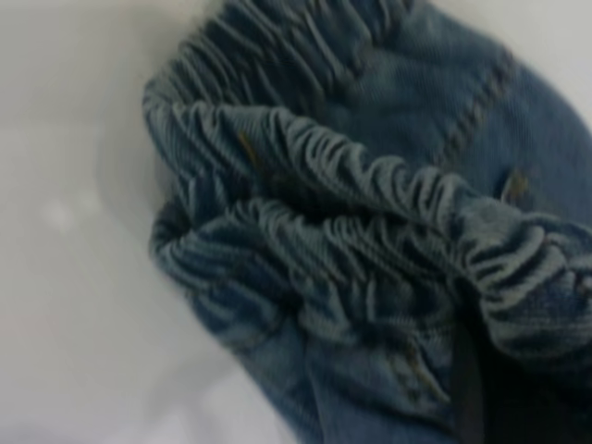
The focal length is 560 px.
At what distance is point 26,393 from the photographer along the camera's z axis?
144 mm

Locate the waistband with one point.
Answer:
(370,204)

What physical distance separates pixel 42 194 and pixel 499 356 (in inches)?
4.49

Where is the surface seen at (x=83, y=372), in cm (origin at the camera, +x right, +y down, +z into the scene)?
(-5.8, 3.8, 15.1)

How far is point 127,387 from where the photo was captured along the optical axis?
0.515 ft

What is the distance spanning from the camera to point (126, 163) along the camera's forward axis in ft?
0.511

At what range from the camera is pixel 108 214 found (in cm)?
15.3

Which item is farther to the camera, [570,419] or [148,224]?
[148,224]

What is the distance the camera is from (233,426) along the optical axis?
0.175 m

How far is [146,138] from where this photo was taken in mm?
160

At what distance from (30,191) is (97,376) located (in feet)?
0.169

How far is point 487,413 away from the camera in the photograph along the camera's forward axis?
86 millimetres

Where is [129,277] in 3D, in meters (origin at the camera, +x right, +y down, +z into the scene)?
(-0.048, 0.013, 0.157)

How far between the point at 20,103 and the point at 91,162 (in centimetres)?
2.1

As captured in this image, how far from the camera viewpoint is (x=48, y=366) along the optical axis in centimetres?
14.7

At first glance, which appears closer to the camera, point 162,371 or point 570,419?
point 570,419
